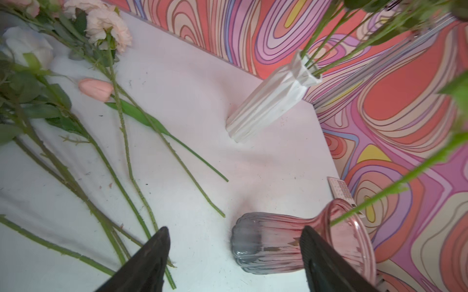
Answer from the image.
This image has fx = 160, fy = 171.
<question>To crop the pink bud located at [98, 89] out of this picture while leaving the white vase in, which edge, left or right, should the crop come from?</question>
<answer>left</answer>
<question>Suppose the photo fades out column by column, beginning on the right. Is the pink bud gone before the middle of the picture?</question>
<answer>no</answer>
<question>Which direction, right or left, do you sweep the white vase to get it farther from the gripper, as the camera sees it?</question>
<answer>right</answer>
